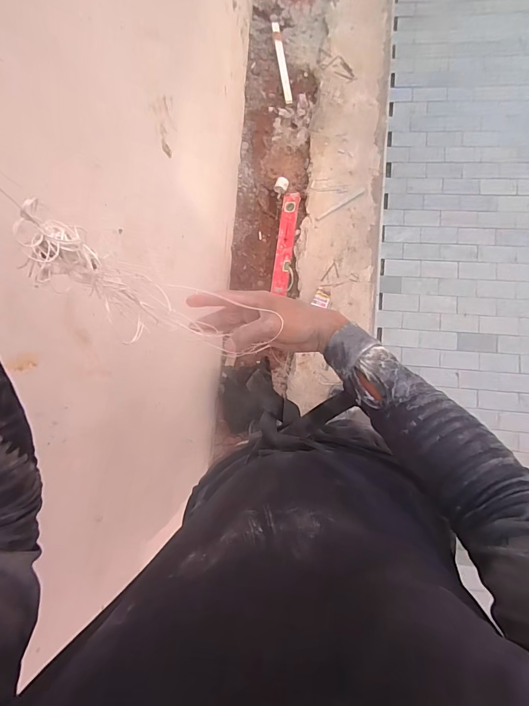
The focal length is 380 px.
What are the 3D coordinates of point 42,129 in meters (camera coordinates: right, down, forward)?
(-0.264, -0.266, 0.454)

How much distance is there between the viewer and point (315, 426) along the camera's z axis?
436 millimetres

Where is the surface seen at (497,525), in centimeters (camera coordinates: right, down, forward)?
(16.6, 12.3, 27.2)

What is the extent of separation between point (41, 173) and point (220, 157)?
89.5 cm

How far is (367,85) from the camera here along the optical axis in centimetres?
142.7

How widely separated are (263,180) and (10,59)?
1169 millimetres

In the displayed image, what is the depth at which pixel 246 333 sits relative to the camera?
0.410 meters

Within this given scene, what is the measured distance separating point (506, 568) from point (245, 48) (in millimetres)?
1797

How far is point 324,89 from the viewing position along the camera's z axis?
57.65 inches

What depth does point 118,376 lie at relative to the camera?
0.683 metres

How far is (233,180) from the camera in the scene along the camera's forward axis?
1.423m

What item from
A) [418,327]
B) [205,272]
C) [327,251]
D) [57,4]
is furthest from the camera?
[418,327]

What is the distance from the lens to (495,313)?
2.019 metres

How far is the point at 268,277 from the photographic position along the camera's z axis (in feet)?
4.738

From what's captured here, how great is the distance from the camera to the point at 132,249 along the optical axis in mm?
683

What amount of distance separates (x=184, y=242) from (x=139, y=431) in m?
0.461

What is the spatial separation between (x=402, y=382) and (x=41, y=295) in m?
0.420

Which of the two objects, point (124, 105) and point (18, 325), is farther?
point (124, 105)

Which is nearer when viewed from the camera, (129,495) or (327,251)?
(129,495)

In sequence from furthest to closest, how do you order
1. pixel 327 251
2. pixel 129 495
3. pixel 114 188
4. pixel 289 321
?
pixel 327 251
pixel 129 495
pixel 114 188
pixel 289 321

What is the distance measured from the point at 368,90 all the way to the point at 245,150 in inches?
19.82

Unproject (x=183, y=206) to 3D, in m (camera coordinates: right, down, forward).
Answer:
(-0.194, -0.349, 0.908)
